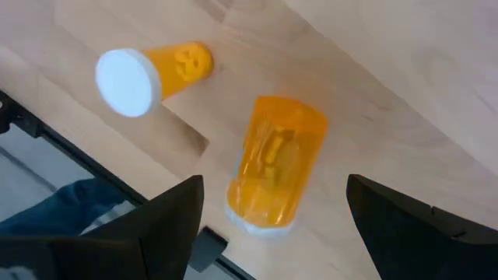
[request] If the arm carries something sideways from the narrow capped bottle at (149, 74) to the wider bottle at (276, 164), which direction does it move across the picture, right or left?
[reply] right
[request] From the camera's view, a person staring at the narrow capped bottle at (149, 74) hears 'look at the wider bottle at (276, 164)'. Which way do they turn, left or right?
[reply] right
